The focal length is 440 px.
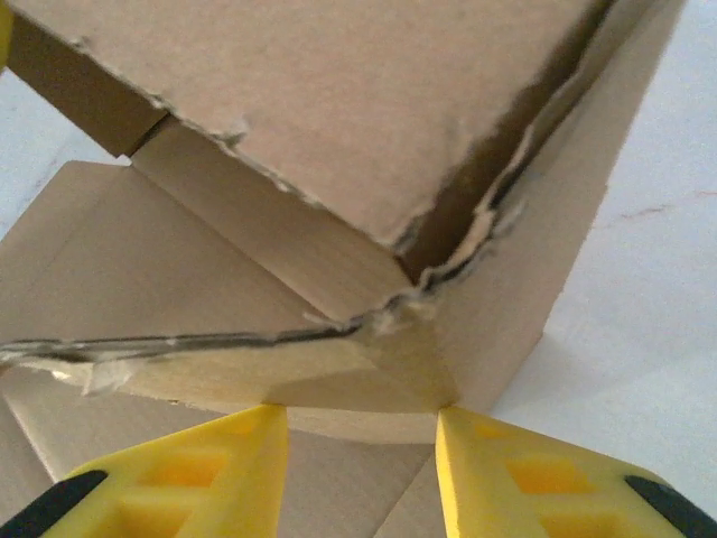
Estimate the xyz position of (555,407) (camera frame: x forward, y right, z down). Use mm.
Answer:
(171, 78, 54)

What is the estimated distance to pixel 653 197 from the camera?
0.182m

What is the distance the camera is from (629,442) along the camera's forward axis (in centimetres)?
15.8

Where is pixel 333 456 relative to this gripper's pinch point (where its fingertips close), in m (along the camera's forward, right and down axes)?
(0.102, -0.012, 0.050)

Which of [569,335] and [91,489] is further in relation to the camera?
[569,335]

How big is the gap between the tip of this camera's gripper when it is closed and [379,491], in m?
0.108

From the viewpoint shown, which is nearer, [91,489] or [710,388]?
[91,489]

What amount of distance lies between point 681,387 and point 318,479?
0.148 meters

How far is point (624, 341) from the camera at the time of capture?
16.9 cm

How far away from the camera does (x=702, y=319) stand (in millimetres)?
161

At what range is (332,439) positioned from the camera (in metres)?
0.198

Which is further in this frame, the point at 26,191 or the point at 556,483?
the point at 26,191

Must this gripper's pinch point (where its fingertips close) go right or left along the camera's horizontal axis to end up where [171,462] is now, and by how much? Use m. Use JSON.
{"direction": "left", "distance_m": 0.031}

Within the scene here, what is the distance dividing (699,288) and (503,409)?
3.43 inches

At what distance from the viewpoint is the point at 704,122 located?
0.603 ft

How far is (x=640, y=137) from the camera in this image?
19.2 cm

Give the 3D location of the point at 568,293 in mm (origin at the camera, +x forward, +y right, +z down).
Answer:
(182, 88, 10)

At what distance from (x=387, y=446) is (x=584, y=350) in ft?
0.296

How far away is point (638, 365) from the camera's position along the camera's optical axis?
165mm

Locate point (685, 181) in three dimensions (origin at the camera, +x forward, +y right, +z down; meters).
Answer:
(0.179, 0.135, -0.036)

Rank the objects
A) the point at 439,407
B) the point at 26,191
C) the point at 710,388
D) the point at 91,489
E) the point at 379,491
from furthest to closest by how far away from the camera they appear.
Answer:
the point at 26,191, the point at 379,491, the point at 710,388, the point at 439,407, the point at 91,489

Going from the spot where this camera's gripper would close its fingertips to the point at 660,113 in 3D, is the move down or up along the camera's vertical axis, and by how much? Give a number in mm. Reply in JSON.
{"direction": "up", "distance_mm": 102}

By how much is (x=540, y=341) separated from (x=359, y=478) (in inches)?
3.79

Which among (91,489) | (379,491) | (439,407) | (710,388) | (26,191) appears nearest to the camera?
(91,489)

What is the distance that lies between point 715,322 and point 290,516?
0.187 m

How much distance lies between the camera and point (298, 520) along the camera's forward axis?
0.192 metres
